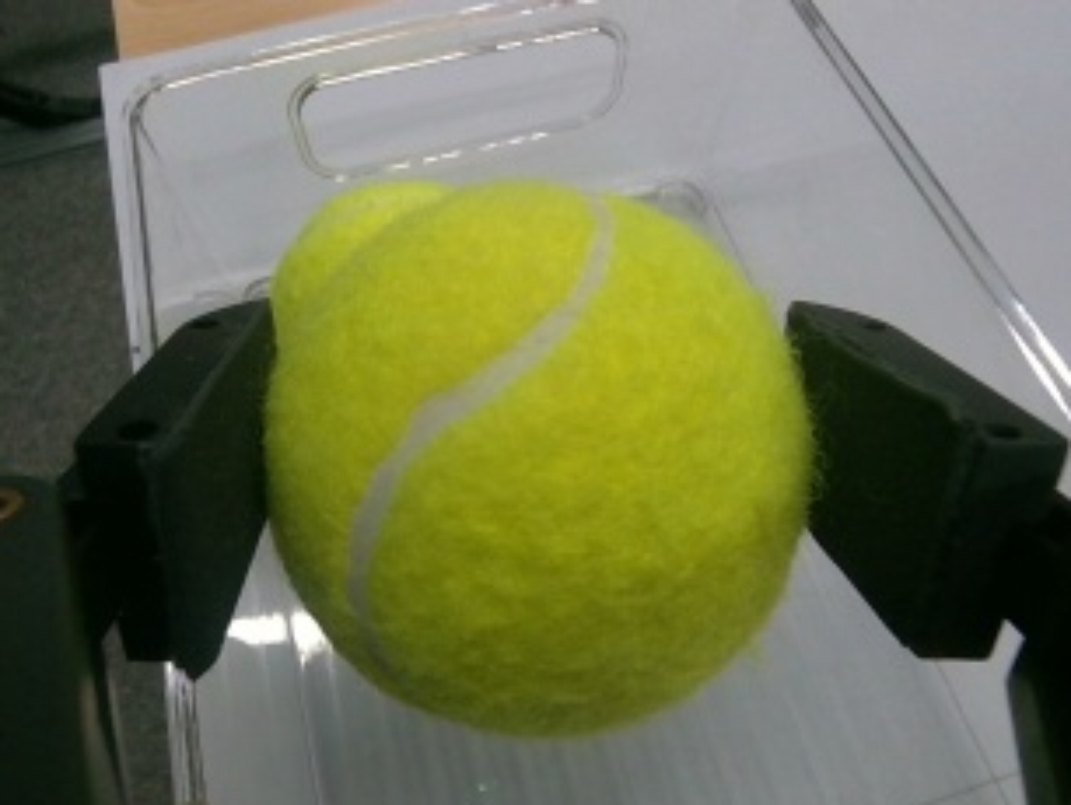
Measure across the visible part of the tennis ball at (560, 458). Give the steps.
Actual size ≈ 6.6 cm
Endpoints: (267, 458), (810, 458)
Size in the image = 810 - 267 = 543 px
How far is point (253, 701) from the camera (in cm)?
18.5
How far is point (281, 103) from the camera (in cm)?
18.4
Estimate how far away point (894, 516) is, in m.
0.09
